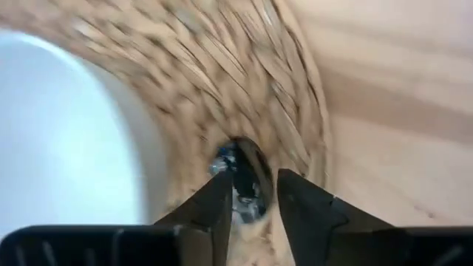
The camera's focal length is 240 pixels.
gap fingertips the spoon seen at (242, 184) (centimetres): 4.8
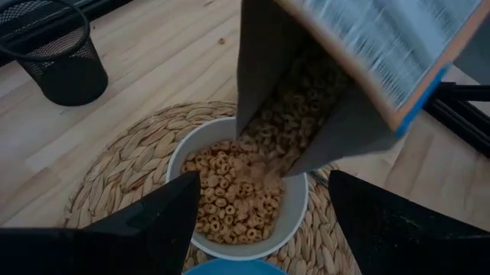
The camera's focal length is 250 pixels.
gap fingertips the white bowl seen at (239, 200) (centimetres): 16.9
